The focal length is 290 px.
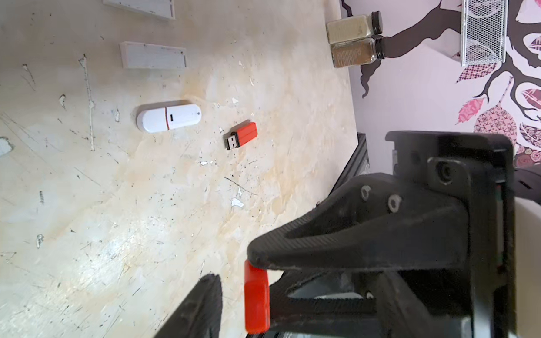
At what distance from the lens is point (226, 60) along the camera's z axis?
0.309 metres

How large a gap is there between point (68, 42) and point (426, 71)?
0.735 m

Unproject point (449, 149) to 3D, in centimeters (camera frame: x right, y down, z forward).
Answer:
(7.8, -0.8, 12.1)

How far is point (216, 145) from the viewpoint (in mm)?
303

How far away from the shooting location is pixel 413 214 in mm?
107

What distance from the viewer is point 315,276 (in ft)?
0.458

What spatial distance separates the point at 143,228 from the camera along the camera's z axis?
238 millimetres

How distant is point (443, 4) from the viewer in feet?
1.958

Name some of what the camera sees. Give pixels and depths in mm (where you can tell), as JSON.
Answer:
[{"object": "small red plastic cap", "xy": [257, 303], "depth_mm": 106}, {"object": "red band", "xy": [167, 117]}]

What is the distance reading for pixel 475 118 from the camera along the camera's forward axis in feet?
2.202

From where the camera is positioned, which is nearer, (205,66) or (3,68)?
(3,68)

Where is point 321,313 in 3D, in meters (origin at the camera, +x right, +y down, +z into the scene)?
(0.020, 0.049, 0.114)

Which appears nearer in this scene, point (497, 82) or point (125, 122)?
point (125, 122)

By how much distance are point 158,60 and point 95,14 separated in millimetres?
48

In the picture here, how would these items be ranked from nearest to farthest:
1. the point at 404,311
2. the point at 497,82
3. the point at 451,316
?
the point at 404,311 → the point at 451,316 → the point at 497,82

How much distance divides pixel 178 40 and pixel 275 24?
7.40 inches

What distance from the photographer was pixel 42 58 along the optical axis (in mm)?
175

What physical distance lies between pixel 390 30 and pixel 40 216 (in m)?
0.746
